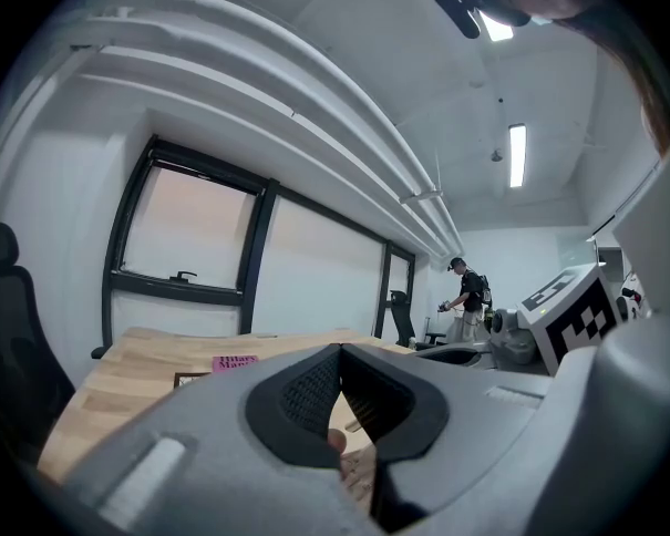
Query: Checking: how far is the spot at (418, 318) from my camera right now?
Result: 2636 mm.
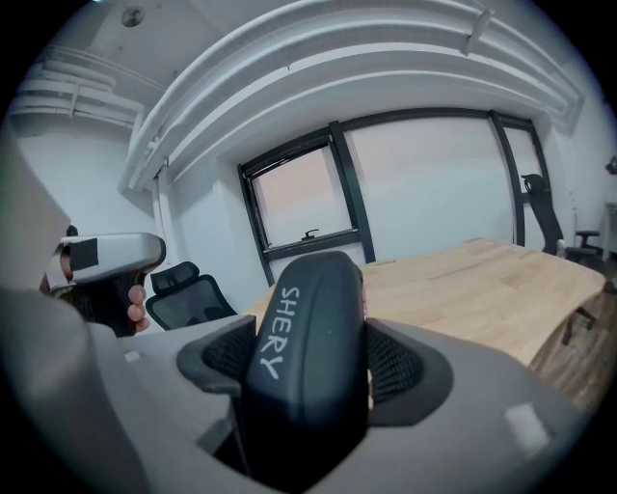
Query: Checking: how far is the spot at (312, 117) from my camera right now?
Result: 837 mm.
